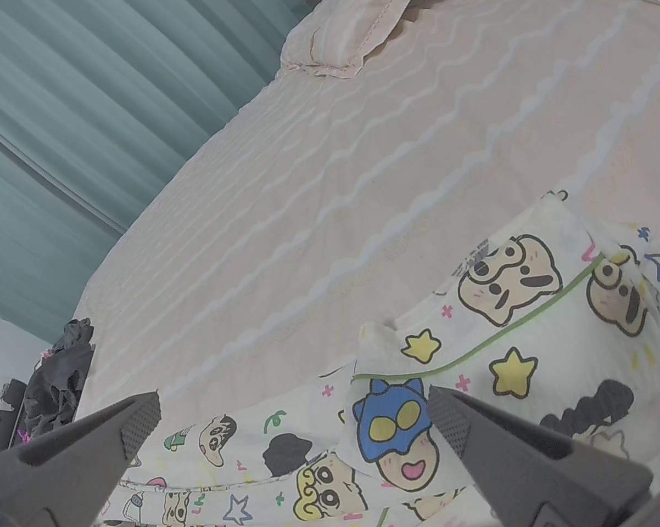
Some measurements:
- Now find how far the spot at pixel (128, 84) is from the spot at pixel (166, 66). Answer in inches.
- About 8.4 in
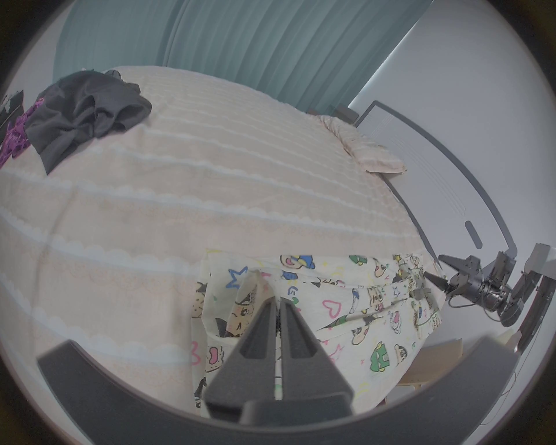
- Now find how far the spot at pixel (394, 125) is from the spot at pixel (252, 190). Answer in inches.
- About 49.9 in
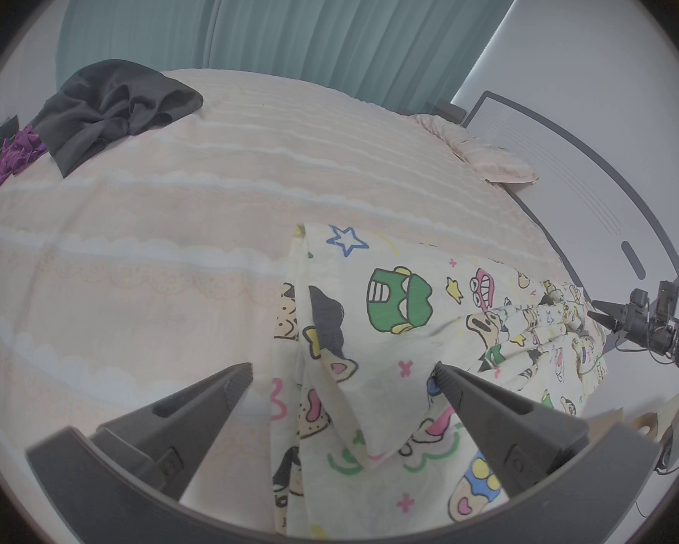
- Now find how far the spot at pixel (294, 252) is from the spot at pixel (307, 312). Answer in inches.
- About 1.7 in
